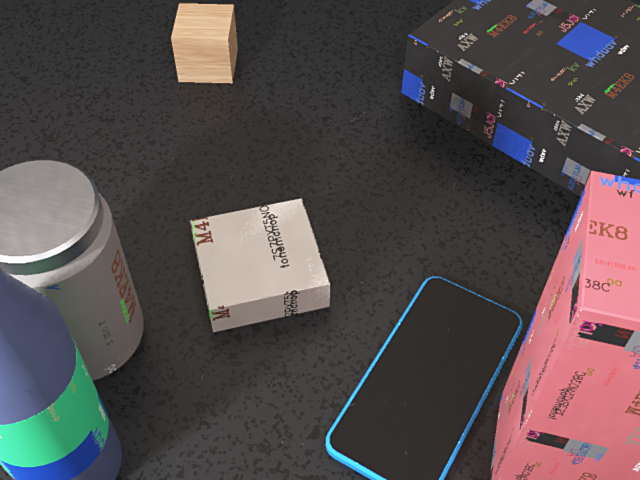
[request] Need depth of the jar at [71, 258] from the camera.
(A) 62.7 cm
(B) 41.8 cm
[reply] B
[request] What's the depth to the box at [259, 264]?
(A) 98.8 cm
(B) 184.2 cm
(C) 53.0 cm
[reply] C
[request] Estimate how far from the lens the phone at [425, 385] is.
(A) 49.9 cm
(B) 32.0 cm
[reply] A
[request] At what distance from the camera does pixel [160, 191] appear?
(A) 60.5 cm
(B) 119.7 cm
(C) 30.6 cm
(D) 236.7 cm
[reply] A
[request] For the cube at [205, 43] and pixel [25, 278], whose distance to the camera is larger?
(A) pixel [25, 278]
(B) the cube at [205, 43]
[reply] B
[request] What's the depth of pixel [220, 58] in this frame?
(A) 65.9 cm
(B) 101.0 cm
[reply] A
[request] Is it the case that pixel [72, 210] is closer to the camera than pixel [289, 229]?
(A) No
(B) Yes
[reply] B
